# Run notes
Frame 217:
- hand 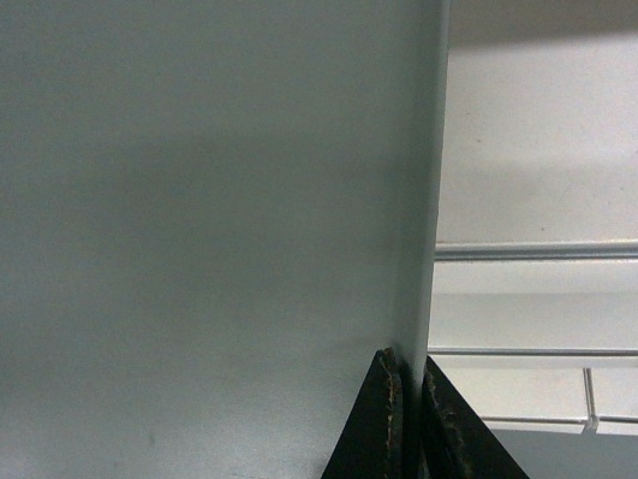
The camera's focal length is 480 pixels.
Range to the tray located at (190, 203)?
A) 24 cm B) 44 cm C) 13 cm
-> C
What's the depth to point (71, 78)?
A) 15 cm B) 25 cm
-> A
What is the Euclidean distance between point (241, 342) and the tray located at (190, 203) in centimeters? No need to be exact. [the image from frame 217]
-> 4 cm.
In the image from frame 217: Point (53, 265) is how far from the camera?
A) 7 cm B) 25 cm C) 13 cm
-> C
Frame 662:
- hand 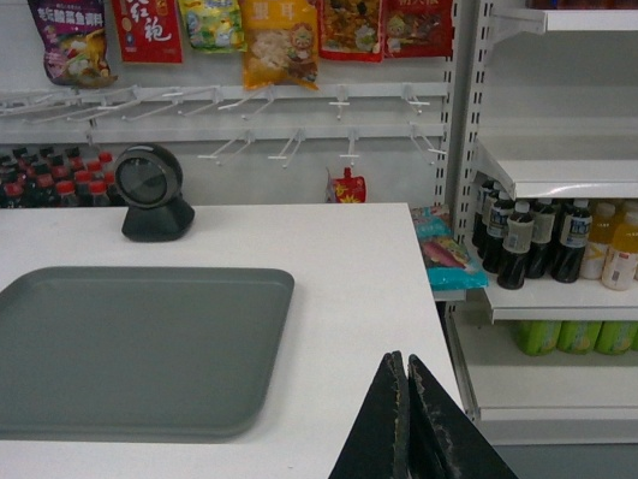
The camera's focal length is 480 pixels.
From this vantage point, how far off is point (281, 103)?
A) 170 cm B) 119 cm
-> B
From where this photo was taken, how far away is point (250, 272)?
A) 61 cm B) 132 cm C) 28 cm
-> A
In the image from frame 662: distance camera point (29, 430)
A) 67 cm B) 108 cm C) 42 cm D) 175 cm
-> C
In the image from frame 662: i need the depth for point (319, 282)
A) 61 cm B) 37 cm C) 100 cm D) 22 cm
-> A
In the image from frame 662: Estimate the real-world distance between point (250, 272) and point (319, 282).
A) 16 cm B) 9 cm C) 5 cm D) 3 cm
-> B
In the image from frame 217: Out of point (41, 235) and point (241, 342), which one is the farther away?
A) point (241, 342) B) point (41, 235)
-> B
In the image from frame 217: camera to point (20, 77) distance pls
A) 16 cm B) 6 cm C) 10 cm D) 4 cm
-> A
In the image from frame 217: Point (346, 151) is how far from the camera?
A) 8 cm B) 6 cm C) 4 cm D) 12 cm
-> D
